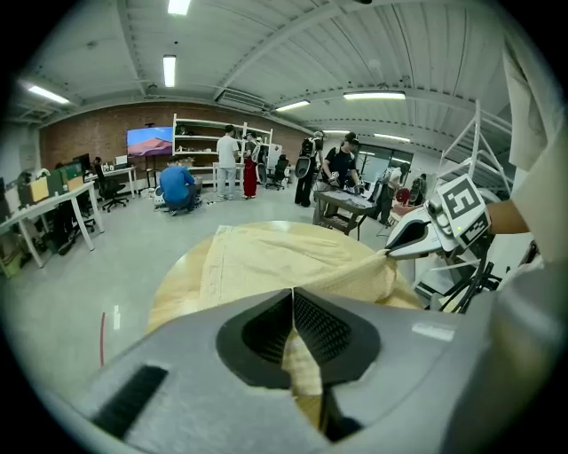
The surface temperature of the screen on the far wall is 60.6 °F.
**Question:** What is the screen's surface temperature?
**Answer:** The screen's surface temperature is 60.6 °F.

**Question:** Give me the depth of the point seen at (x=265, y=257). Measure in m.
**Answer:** 0.31 m.

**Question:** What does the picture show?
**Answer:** A wide-angle view from a gripper shows a pale yellow cloth on a round wooden table, with people working in a large room behind it.

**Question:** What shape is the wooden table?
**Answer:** Round

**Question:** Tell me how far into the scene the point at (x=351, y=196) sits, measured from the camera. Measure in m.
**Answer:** 1.65 m.

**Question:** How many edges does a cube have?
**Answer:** Twelve edges

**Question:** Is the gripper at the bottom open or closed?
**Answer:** Closed, or nearly so

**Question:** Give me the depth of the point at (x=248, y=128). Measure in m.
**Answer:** 3.54 m.

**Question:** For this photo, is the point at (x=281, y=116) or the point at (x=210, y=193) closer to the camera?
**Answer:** The point at (x=210, y=193).

